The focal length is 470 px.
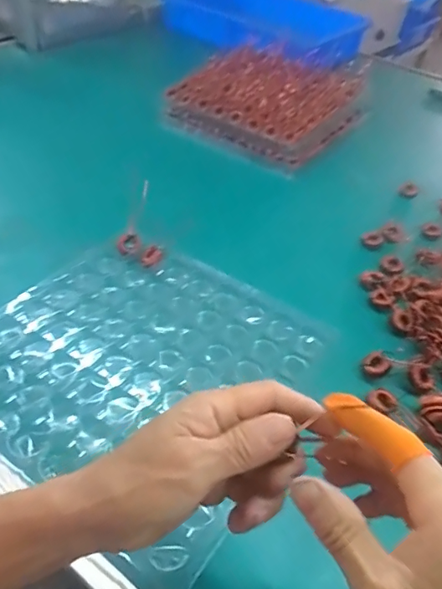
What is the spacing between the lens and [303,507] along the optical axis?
225 mm

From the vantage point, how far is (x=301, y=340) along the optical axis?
0.49 meters

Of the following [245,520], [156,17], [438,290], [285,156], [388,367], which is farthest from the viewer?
[156,17]

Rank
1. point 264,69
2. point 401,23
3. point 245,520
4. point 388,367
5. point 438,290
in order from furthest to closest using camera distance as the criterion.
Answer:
1. point 401,23
2. point 264,69
3. point 438,290
4. point 388,367
5. point 245,520

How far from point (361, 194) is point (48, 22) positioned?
2.599 feet

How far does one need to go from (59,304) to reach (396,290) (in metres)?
0.37

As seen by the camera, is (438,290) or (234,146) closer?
(438,290)

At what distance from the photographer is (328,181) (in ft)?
2.40

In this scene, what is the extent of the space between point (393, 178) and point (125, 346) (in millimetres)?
527

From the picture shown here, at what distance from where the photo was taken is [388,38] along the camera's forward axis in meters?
1.56

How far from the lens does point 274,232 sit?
66.0cm

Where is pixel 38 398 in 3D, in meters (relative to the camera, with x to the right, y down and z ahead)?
(-0.155, 0.089, 0.403)

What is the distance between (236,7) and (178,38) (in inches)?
7.34

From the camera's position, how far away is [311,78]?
0.84m

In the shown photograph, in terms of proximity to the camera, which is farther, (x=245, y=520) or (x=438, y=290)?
(x=438, y=290)

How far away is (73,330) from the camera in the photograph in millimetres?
458

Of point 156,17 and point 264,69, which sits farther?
point 156,17

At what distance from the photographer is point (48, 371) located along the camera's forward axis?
418 mm

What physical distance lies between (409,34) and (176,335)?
1.57 m

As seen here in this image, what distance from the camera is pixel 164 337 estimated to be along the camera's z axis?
18.64 inches

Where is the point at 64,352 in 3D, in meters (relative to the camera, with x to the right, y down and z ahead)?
(-0.145, 0.054, 0.439)

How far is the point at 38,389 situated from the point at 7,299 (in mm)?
109

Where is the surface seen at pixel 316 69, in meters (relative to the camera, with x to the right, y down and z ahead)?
(0.175, -0.410, 0.865)
